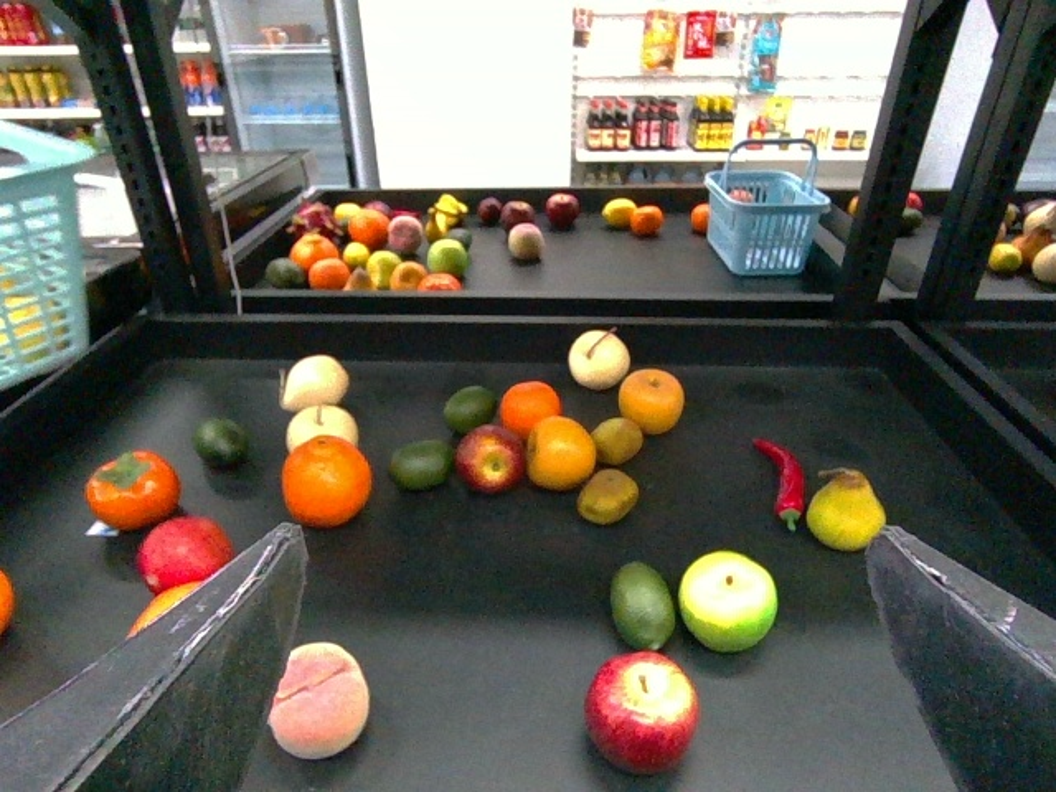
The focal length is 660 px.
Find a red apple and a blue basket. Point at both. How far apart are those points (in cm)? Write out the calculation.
Red apple: at (639, 708), depth ≈ 46.5 cm
Blue basket: at (761, 235), depth ≈ 145.8 cm
Gap in the image plane ≈ 73.9 cm
Depth gap = 145.8 - 46.5 = 99.3 cm
Straight-line distance = √(gap in the image plane² + depth gap²) = √(73.9² + 99.3²) = 123.8 cm
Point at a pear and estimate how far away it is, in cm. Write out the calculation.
Position in the image: (845, 512)
Edges: (845, 469), (845, 550)
Size in pixels = 550 - 469 = 81 px
True size ≈ 8.3 cm
Depth = focal length · true size / size in pixels = 660 · 8.3 / 81 = 67.6 cm
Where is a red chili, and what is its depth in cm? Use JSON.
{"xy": [789, 502], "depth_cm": 72.6}
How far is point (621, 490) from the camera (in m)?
0.720
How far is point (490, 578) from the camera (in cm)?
65.5
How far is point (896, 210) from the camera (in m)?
0.974
